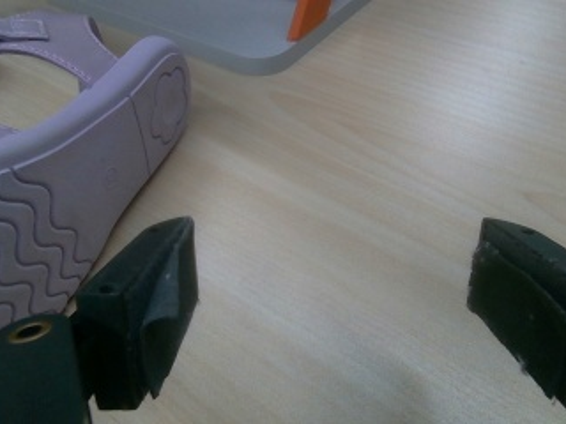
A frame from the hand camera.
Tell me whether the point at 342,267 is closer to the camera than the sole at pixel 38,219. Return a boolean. false
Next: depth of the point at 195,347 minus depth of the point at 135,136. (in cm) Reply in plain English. About -2 centimeters.
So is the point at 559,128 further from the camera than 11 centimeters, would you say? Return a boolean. true
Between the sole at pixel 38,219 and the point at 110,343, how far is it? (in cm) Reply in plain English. 7 centimeters
